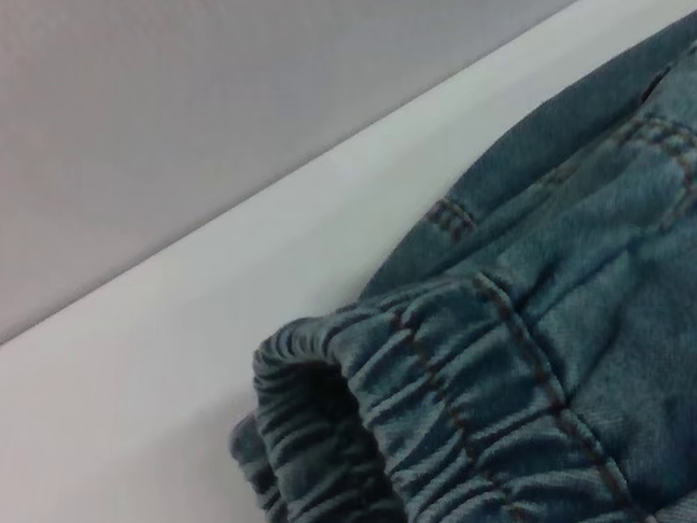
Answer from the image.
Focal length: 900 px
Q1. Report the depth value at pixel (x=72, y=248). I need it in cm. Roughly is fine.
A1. 29 cm

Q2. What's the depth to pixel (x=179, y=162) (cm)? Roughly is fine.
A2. 28 cm

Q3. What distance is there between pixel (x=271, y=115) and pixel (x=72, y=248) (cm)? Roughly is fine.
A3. 8 cm

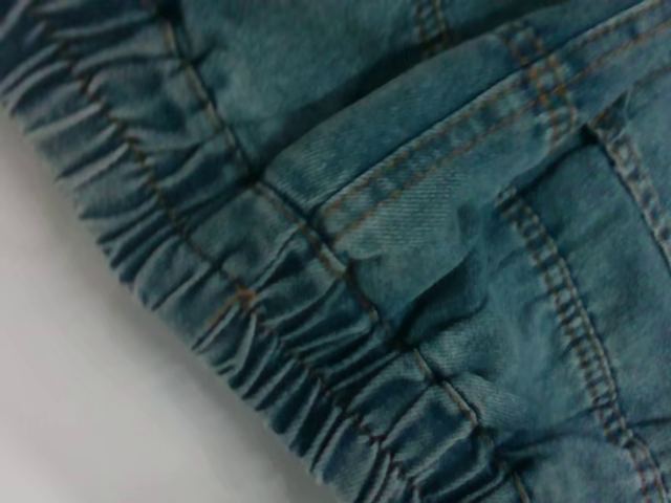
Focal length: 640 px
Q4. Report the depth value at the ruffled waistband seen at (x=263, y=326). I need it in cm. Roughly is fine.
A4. 17 cm

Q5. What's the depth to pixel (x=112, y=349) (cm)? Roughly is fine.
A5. 17 cm

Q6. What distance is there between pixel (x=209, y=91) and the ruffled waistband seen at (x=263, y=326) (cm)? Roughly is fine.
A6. 6 cm

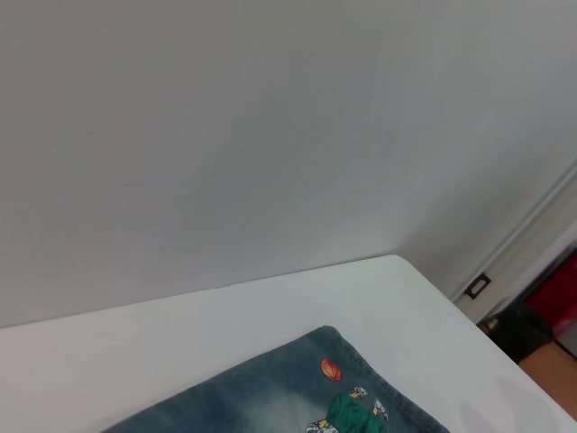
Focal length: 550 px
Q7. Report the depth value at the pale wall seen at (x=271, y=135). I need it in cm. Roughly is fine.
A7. 47 cm

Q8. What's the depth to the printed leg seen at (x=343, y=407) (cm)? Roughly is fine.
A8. 56 cm

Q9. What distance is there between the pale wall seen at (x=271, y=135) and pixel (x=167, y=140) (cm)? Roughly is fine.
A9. 10 cm

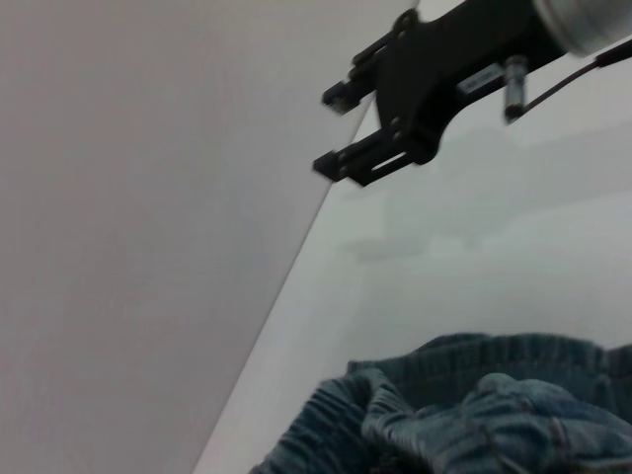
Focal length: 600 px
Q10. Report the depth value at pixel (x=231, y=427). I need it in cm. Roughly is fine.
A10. 46 cm

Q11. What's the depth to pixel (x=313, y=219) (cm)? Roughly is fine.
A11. 53 cm

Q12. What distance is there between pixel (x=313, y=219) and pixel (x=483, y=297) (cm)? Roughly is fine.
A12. 17 cm

